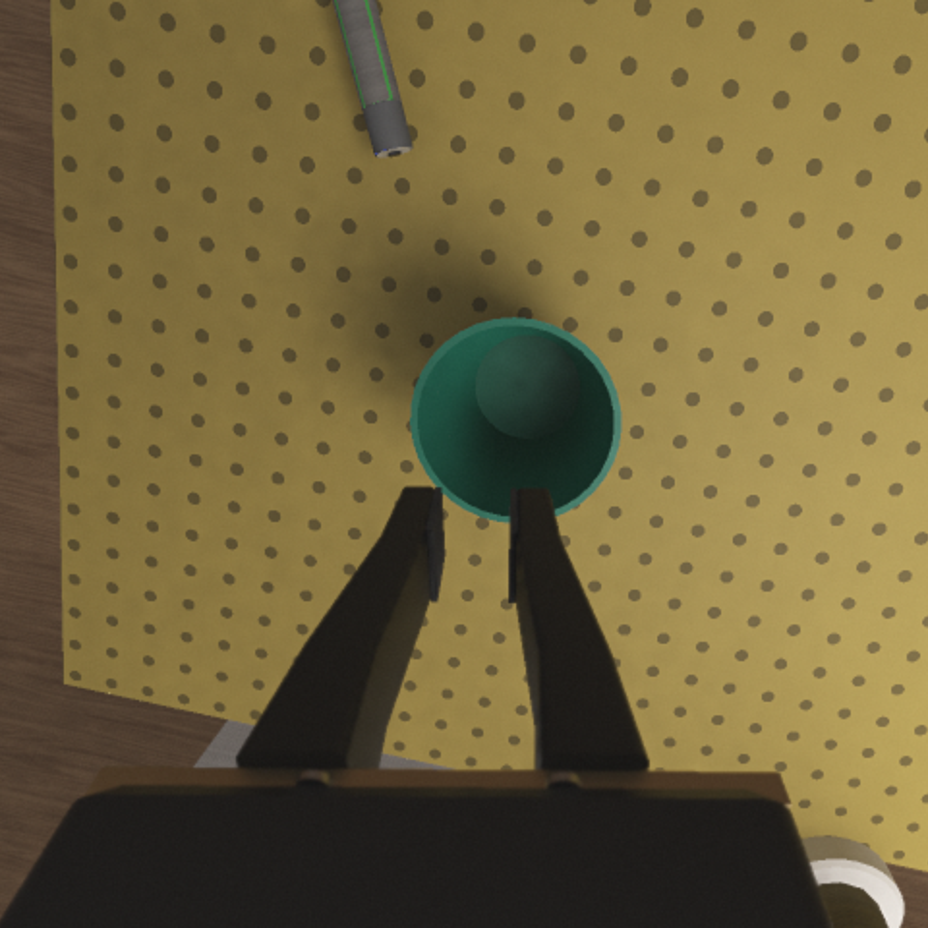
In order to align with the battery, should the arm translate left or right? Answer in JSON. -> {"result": "left"}
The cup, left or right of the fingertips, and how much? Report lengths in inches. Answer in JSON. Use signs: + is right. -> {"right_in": 0.3}
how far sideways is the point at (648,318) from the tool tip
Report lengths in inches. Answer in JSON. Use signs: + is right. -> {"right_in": 2.9}
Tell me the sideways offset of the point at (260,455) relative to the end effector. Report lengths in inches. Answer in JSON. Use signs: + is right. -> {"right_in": -5.3}
